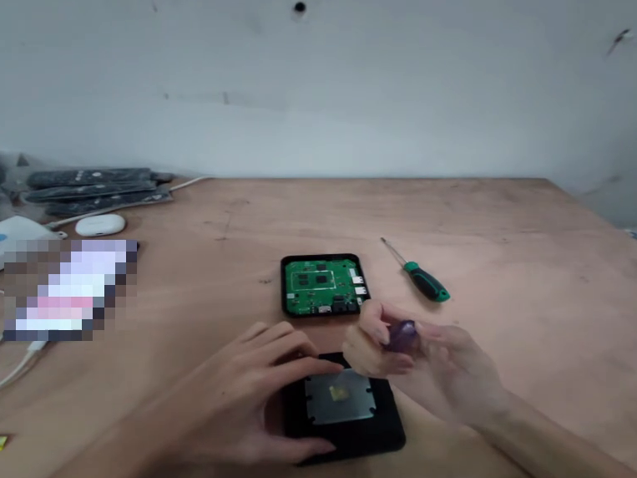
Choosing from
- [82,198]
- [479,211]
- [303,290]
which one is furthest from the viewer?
[479,211]

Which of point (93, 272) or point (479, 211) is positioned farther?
point (479, 211)

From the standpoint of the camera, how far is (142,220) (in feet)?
1.40

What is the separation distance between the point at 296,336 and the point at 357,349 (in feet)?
0.23

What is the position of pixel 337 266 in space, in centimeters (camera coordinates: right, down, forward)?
(2.7, 5.1, 37.0)

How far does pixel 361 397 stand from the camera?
250mm

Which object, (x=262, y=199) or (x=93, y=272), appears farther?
(x=262, y=199)

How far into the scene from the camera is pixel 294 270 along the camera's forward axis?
0.36m

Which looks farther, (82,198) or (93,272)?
(82,198)

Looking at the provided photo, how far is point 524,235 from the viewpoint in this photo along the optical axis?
0.47m

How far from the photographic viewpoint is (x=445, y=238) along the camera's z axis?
442mm

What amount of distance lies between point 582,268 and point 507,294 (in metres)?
0.17

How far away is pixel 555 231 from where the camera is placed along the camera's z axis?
19.00 inches

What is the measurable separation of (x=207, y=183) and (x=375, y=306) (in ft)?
1.48

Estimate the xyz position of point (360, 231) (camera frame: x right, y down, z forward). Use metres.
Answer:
(0.071, -0.017, 0.436)

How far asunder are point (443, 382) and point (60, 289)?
0.43m

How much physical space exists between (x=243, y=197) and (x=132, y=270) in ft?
0.77

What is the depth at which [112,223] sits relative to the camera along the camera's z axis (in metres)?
0.39

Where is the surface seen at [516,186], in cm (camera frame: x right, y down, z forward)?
(45.3, -15.7, 59.4)

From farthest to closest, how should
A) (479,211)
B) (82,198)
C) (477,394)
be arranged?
(479,211) > (82,198) > (477,394)

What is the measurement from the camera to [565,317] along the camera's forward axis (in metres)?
0.34

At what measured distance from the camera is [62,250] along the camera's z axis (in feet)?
1.07

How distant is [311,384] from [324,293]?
12.6 centimetres
